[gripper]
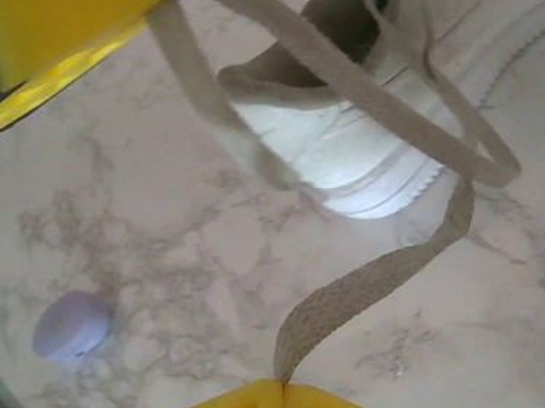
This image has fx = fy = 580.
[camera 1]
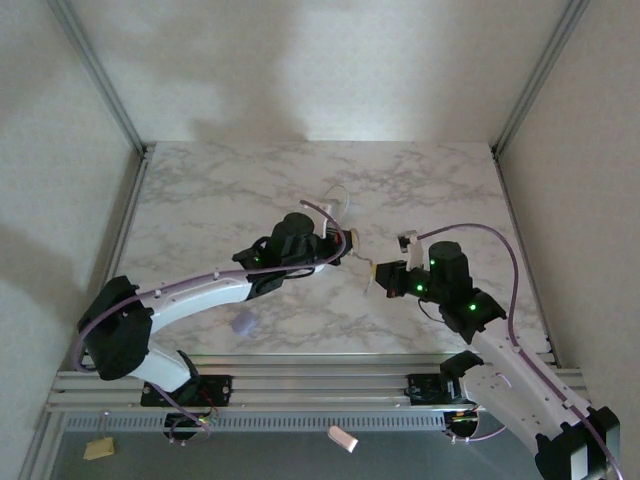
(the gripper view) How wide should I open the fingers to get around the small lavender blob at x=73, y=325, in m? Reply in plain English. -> The small lavender blob at x=73, y=325: about 0.056 m.
